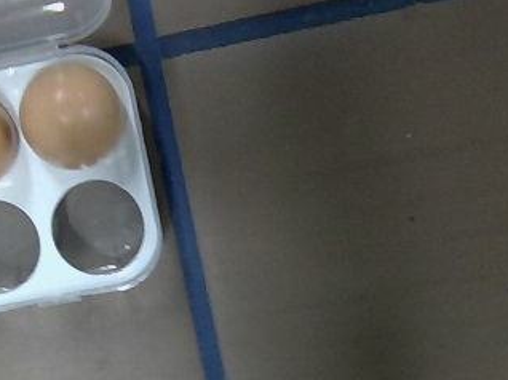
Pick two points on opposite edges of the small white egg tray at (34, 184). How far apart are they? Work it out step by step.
Real size ≈ 10.2 cm
Opposite edges: (6, 66), (53, 302)
Size in pixels = √((53 - 6)² + (302 - 66)²) = 241 px
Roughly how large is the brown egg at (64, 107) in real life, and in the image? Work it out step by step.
Real size ≈ 3.9 cm
Opposite edges: (35, 78), (108, 152)
Size in pixels = √((108 - 35)² + (152 - 78)²) = 104 px
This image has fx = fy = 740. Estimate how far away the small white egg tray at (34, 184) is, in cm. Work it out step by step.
Depth = focal length × real size / size in pixels = 740 × 10.2 / 241 = 31.3 cm
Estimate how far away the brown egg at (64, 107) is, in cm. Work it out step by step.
Depth = focal length × real size / size in pixels = 740 × 3.9 / 104 = 27.8 cm
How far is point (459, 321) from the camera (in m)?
0.34
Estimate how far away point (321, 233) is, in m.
0.34
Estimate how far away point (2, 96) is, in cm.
30.7
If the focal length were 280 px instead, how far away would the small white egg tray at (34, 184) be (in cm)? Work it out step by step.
Depth = focal length × real size / size in pixels = 280 × 10.2 / 241 = 11.9 cm
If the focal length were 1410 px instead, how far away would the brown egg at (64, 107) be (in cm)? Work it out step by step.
Depth = focal length × real size / size in pixels = 1410 × 3.9 / 104 = 52.9 cm
